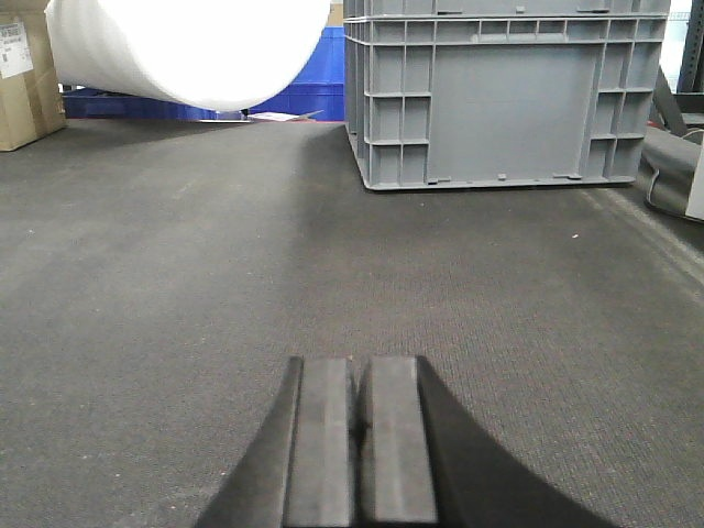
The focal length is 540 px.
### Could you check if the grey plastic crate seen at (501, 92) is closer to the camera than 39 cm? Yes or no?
No.

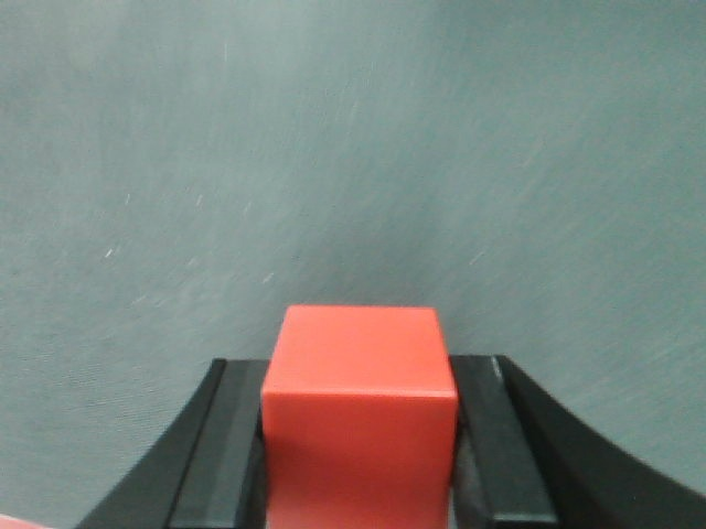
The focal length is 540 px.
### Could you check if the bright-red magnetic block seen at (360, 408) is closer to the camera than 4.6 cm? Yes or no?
No.

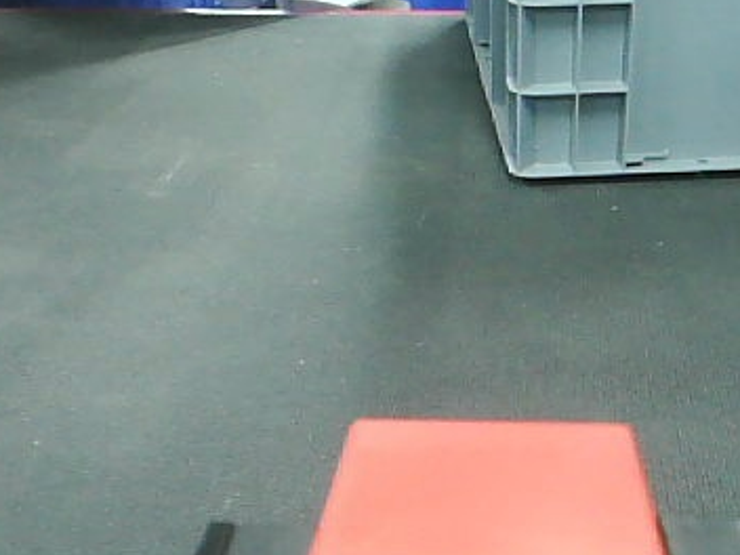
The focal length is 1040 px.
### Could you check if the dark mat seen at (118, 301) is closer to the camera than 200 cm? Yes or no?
Yes.

